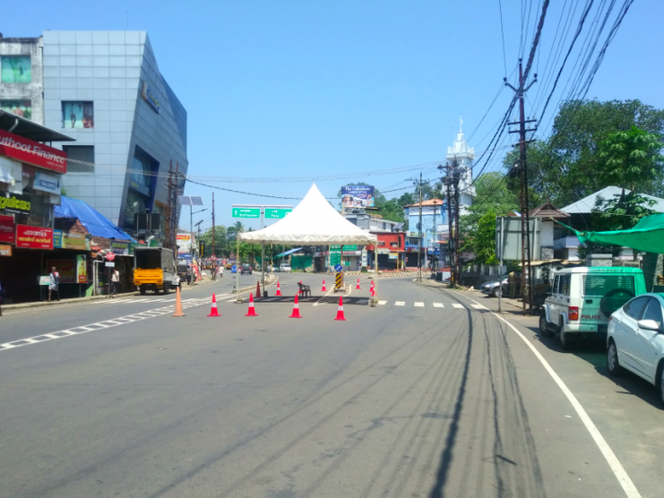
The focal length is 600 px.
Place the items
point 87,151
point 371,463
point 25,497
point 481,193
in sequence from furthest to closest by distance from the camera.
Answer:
point 481,193
point 87,151
point 371,463
point 25,497

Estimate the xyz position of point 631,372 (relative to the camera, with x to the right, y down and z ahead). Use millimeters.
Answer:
(4752, 1960, 9694)

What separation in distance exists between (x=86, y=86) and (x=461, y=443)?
5279 centimetres

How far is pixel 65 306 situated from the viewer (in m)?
27.4

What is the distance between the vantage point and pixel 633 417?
757 centimetres

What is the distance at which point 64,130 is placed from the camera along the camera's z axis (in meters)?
51.5

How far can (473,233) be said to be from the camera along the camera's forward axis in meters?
55.5

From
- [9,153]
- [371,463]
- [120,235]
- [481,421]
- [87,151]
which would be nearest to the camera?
[371,463]

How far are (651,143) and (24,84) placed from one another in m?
48.2

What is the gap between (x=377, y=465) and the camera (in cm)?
546

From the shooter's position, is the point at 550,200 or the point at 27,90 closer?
the point at 27,90

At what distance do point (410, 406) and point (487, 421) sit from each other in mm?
1033

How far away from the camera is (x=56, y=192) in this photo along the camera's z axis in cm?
3247

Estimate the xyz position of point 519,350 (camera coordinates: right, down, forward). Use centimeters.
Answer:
(419, 228, 1357)

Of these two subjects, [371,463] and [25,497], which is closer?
[25,497]

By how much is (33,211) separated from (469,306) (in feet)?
75.5

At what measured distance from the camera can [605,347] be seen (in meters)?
14.1

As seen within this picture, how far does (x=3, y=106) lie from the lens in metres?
50.3

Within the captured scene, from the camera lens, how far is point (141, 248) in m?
37.1

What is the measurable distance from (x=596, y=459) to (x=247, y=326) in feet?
39.8

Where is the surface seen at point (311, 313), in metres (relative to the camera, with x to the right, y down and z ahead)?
(-0.75, 2.32, 21.60)

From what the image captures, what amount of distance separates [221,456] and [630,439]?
439 centimetres

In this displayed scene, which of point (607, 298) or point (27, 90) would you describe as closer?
point (607, 298)
